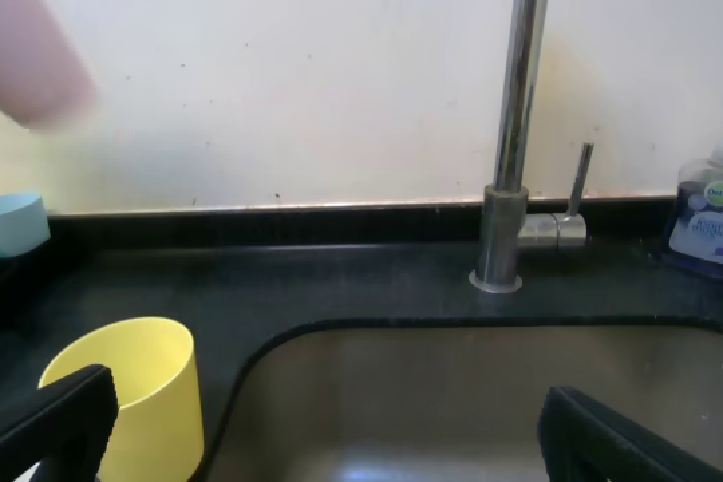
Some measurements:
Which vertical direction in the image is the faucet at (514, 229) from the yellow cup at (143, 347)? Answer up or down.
up

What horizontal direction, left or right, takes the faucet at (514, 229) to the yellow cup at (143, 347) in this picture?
left

